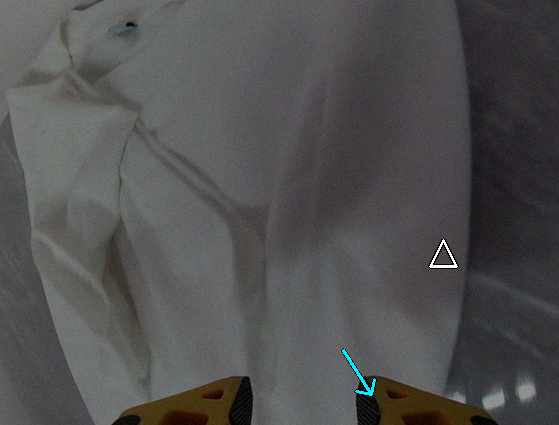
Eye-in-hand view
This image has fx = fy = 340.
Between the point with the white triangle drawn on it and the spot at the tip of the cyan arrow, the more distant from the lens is the point with the white triangle drawn on it.
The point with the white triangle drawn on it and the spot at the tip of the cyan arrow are 6.1 cm apart.
